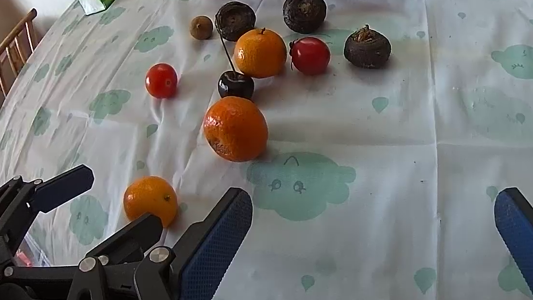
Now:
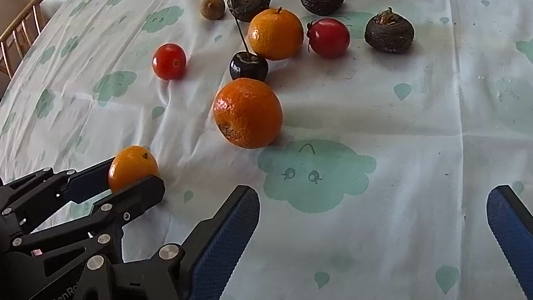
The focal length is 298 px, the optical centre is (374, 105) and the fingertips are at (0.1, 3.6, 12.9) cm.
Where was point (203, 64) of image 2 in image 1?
[193, 83]
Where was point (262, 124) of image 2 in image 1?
[249, 139]
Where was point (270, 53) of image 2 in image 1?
[255, 72]
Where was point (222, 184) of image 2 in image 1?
[214, 196]
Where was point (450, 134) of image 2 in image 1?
[425, 144]
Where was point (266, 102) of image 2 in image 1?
[252, 119]
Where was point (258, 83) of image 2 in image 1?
[244, 101]
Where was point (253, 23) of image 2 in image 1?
[238, 44]
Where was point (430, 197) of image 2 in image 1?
[407, 204]
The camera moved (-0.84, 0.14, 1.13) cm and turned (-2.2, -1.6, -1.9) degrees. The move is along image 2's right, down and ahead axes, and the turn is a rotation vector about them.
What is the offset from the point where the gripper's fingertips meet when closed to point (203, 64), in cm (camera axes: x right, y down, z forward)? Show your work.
Same point in image 1: (193, 83)
Lens distortion: too large to triangulate
Depth ≈ 21.4 cm
Right of the camera ≈ -14.0 cm
Down from the camera ≈ -3.4 cm
Offset = (right, down, depth) − fingertips = (-14.0, -3.4, 21.4) − (0.1, 3.6, 12.9) = (-14.1, -7.0, 8.5) cm
Between the fingers? no
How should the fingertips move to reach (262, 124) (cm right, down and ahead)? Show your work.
Same point in image 1: (249, 139)
Lens distortion: small
With the camera's turn undone = (249, 139) rotated by (2.2, 1.6, 1.9) degrees = (258, 123)
Shift in x = 258 − 262 = -4 px, too small to triangulate
Depth ≈ 15.1 cm
Right of the camera ≈ -5.9 cm
Down from the camera ≈ 1.0 cm
Offset = (right, down, depth) − fingertips = (-5.9, 1.0, 15.1) − (0.1, 3.6, 12.9) = (-6.0, -2.6, 2.2) cm
Between the fingers? no
